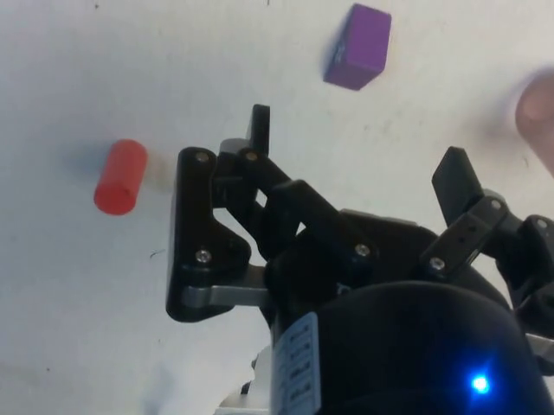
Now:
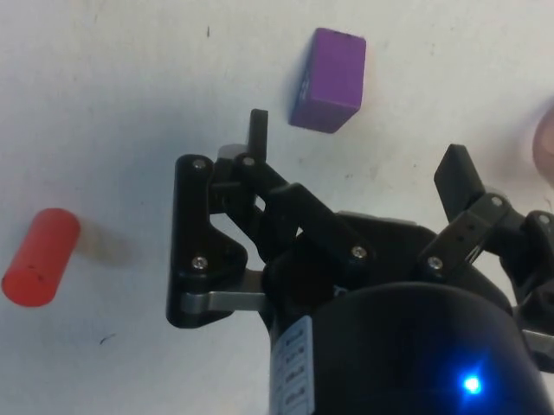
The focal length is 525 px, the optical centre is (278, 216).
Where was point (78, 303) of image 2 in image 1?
[135, 220]
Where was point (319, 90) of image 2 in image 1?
[353, 53]
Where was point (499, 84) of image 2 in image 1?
[492, 59]
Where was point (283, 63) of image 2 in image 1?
[324, 30]
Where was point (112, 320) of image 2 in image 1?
[161, 237]
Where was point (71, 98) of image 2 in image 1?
[154, 47]
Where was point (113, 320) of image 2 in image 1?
[162, 237]
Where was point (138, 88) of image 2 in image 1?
[208, 43]
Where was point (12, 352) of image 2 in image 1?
[75, 259]
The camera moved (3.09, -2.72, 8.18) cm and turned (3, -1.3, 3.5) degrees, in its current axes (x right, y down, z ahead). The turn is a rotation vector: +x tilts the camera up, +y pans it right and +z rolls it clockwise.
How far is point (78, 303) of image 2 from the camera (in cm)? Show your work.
Match in image 1: (135, 220)
Lens distortion: small
Corrected for the turn = (135, 220) rotated by (-3, 1.3, -3.5) degrees = (149, 256)
Disparity in x = 149 − 78 = 71 px
Pixels from centre = 149 − 278 = -129 px
Depth = (focal length × move right − pixels from centre × move ahead) / disparity = (525 × 3.09 − (-129) × 8.18) / 71 = (1622.25 − (-1055.22)) / 71 = 2677.47 / 71 = 37.7 cm
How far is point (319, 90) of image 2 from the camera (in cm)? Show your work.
Match in image 1: (353, 53)
Lens distortion: small
Corrected for the turn = (353, 53) rotated by (-3, 1.3, -3.5) degrees = (355, 78)
Disparity in x = 355 − 319 = 36 px
Pixels from centre = 355 − 278 = 77 px
Depth = (focal length × move right − pixels from centre × move ahead) / disparity = (525 × 3.09 − 77 × 8.18) / 36 = (1622.25 − 629.86) / 36 = 992.39 / 36 = 27.6 cm
